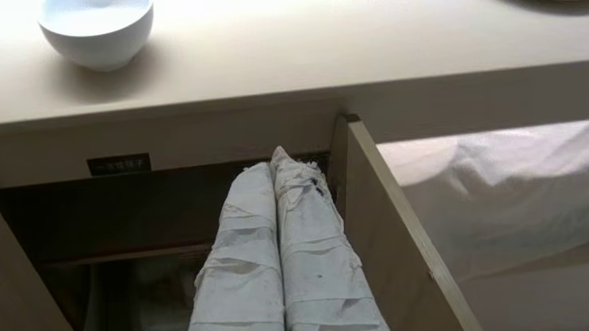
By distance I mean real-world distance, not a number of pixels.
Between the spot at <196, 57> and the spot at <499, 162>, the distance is 57.6 cm.
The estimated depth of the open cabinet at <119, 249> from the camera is 87.5 cm.
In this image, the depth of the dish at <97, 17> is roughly 54.3 cm.
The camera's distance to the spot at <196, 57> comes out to 55.2 cm.
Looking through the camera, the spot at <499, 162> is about 90.0 cm away.
